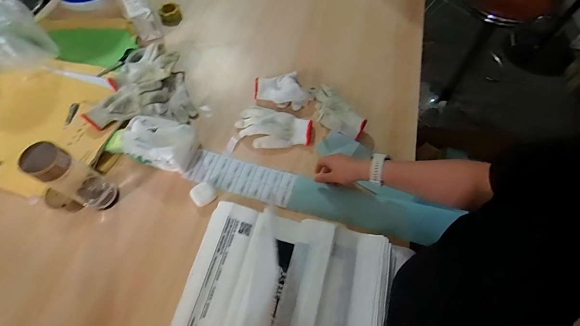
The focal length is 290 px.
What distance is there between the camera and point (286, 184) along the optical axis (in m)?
0.643

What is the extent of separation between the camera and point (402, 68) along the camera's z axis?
108.8 cm

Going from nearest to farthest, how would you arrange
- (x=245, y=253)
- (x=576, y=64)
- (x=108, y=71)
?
1. (x=245, y=253)
2. (x=108, y=71)
3. (x=576, y=64)

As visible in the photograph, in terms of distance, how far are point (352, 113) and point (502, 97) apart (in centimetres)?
131.7

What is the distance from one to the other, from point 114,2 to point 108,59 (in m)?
0.208

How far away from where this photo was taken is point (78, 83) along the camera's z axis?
0.759 m

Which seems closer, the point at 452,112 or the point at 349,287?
the point at 349,287

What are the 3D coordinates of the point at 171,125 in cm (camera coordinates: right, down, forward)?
(-26.1, -8.2, 64.6)

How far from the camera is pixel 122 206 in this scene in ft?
2.071

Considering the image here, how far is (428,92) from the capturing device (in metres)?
1.643

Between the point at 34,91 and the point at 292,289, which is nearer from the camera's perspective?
the point at 292,289

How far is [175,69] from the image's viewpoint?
0.811 m

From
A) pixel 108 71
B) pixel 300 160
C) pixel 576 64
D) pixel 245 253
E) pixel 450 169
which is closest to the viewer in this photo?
pixel 450 169

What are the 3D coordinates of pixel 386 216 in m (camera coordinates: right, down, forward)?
(0.197, 0.110, 0.601)

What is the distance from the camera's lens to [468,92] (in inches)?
62.76

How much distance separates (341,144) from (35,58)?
807mm

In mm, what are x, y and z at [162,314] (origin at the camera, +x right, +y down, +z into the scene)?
(-245, 291, 566)

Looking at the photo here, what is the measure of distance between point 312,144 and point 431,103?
1.221m

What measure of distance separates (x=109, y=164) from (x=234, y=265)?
38.3 cm

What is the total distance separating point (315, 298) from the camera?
50.0 cm

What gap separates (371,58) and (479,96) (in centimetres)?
85.7

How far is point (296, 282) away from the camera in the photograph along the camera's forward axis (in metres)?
0.510
